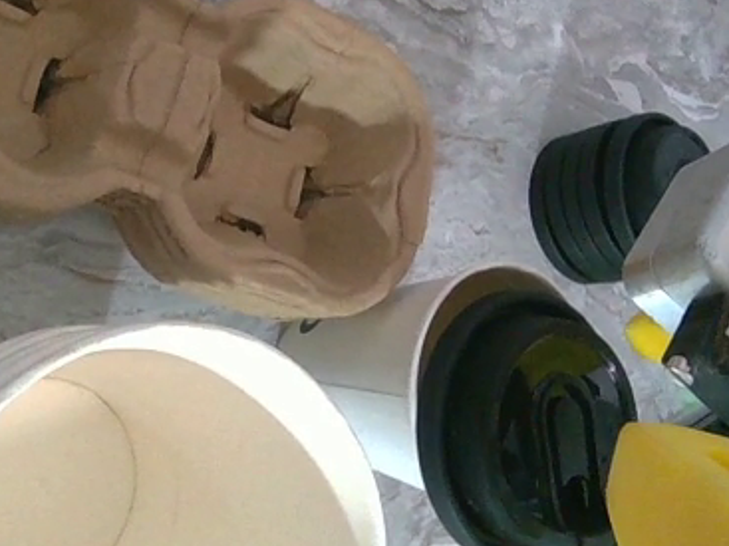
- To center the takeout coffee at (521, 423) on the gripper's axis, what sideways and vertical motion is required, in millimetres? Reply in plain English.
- The alignment correction needed for the takeout coffee at (521, 423) in the tool frame is 77 mm to the right and 101 mm down.
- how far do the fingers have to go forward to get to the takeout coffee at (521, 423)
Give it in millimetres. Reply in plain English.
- For the fingertips to be even with the takeout coffee at (521, 423), the arm must advance 115 mm.
